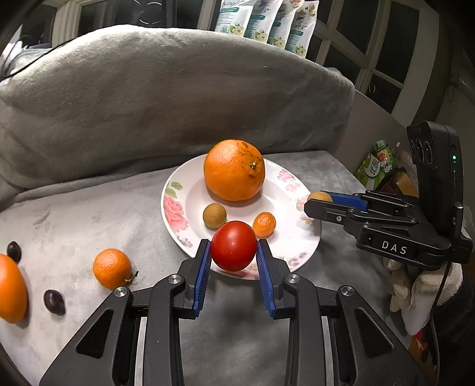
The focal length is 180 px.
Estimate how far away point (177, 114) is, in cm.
19.6
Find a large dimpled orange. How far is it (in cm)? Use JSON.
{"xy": [234, 169], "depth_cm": 18.7}
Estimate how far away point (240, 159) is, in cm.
18.9
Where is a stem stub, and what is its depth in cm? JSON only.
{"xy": [131, 279], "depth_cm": 13.4}
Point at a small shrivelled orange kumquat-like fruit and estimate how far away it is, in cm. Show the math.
Position in the image: (264, 224)
Edge pixels: (259, 213), (270, 236)
Size in pixels = sqrt((270 - 259)^2 + (236 - 213)^2) = 25 px
Actual size: about 2.7 cm
Depth = focal length * actual size / size in pixels = 180 * 2.7 / 25 = 19.4 cm
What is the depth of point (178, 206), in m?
0.184
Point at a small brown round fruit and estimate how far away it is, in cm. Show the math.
Position in the image: (214, 216)
Edge pixels: (204, 223), (224, 207)
Size in pixels = sqrt((224 - 204)^2 + (223 - 207)^2) = 26 px
Actual size: about 2.6 cm
Depth = focal length * actual size / size in pixels = 180 * 2.6 / 26 = 18.0 cm
